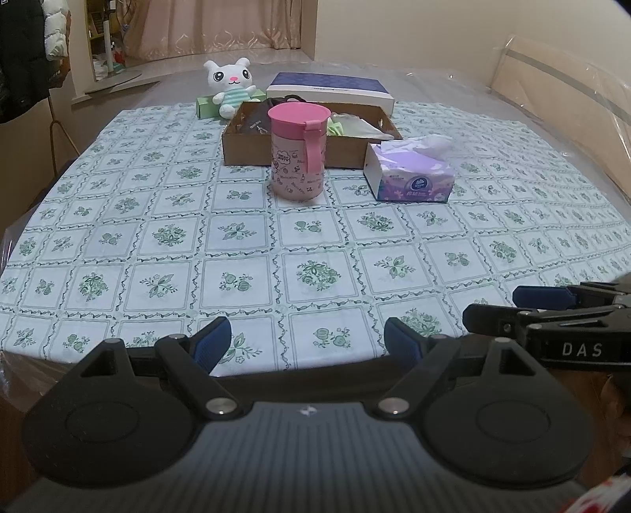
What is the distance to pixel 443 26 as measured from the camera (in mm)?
1223

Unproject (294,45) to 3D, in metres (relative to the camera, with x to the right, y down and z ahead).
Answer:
(-0.108, -1.512, 1.795)

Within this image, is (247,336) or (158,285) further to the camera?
(158,285)

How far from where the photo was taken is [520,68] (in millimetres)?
1204

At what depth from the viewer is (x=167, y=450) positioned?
42 millimetres

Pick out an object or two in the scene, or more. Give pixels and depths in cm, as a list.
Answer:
- purple soft tissue pack [410,174]: 43.3 cm
- green box [205,107]: 69.0 cm
- flat blue-and-white box [331,89]: 74.2 cm
- brown cardboard tray [241,148]: 49.9 cm
- white plush cat [229,83]: 64.4 cm
- pink lidded cup [298,152]: 40.5 cm

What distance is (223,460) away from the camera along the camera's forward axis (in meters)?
0.04

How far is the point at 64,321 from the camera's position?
0.893 feet

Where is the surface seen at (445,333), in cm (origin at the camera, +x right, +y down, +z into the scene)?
(15.5, 9.4, 29.8)

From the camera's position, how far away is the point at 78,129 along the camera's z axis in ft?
4.23

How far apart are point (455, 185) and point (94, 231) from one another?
2.157 ft

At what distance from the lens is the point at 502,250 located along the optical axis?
1.301ft

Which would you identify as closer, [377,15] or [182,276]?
[182,276]

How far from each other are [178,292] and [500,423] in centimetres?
34.4

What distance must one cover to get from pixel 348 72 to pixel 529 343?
134.0 cm

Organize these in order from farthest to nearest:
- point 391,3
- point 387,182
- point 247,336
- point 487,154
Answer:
point 391,3 → point 487,154 → point 387,182 → point 247,336

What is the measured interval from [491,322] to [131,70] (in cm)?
230.0

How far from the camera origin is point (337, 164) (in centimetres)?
52.9
